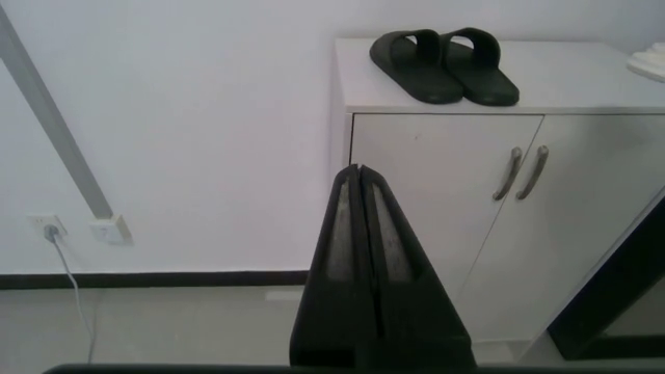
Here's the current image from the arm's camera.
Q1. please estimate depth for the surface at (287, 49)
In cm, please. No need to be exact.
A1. Estimated at 58 centimetres.

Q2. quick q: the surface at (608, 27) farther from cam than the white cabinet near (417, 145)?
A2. Yes

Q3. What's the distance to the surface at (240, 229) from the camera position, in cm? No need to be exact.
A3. Its depth is about 83 centimetres.

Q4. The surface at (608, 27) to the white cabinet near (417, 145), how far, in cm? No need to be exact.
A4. It comes to 51 centimetres.

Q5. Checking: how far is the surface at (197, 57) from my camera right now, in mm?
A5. Close to 576 millimetres.

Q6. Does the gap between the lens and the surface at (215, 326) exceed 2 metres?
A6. No

